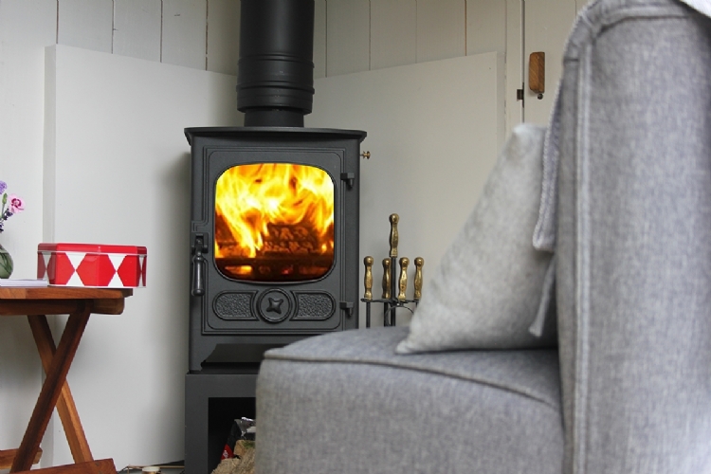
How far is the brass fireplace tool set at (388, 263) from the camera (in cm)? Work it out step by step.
Edge pixels: (395, 213), (387, 326)
Actual span ~ 38.1 cm
Span in the image = sqrt((395 - 387)**2 + (326 - 213)**2) = 113 px
Focal length ~ 810 px
Depth = focal length * actual span / span in the image = 810 * 38.1 / 113 = 273.1 cm
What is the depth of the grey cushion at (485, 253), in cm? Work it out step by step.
Edge pixels: (519, 125), (519, 349)
Actual span ~ 25.9 cm
Span in the image = 349 - 125 = 224 px
Depth = focal length * actual span / span in the image = 810 * 25.9 / 224 = 93.7 cm
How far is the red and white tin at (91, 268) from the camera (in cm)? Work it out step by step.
Edge pixels: (37, 263), (146, 267)
Actual span ~ 27.8 cm
Span in the image = sqrt((146 - 37)**2 + (267 - 263)**2) = 109 px
Depth = focal length * actual span / span in the image = 810 * 27.8 / 109 = 206.6 cm
